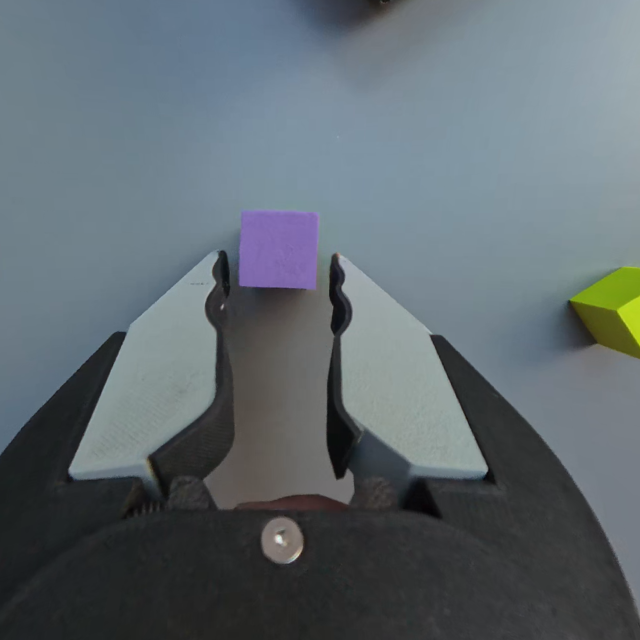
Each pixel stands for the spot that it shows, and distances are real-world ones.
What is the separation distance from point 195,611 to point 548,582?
0.156 feet

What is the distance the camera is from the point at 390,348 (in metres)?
0.092

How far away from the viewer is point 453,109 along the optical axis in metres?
0.152

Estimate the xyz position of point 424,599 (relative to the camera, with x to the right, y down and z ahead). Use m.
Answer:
(0.012, 0.034, 0.049)

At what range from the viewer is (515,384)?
18.1 cm

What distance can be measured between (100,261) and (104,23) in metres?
0.103

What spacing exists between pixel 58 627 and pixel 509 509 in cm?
6.4

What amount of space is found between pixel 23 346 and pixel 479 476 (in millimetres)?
201

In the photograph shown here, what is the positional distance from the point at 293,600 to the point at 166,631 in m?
0.015

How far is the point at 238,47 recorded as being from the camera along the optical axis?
14.1cm

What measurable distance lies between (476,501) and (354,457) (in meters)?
0.022

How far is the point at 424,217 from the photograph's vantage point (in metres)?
0.162

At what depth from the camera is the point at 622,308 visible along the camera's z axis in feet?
0.485

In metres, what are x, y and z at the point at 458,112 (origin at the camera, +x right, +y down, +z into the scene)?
(0.057, -0.088, 0.153)

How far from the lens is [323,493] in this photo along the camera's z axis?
19.0cm

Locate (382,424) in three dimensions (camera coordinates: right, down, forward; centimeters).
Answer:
(1.2, 2.0, 7.4)

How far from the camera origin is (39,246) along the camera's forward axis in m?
0.155

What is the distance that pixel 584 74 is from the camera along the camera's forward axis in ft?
0.499
